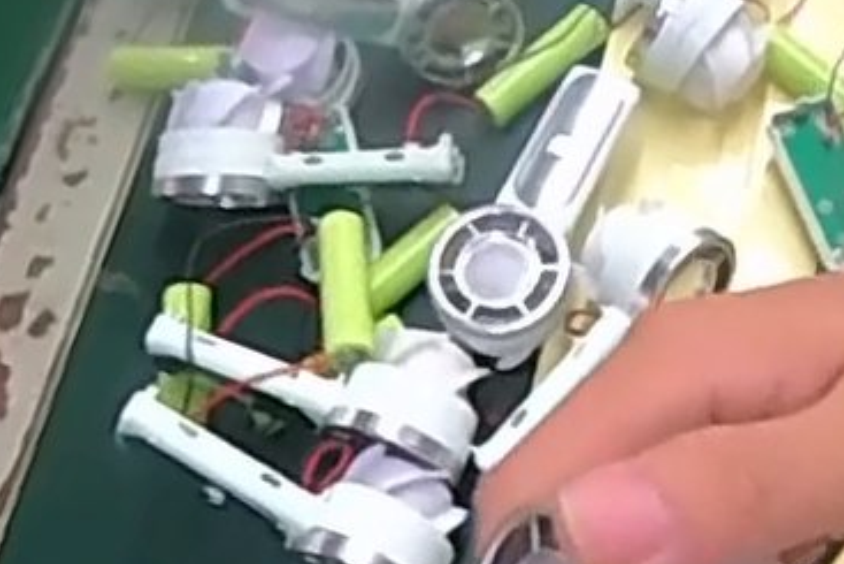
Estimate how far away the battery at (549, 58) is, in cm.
48.6
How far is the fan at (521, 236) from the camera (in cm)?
44.4
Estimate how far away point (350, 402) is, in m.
0.404
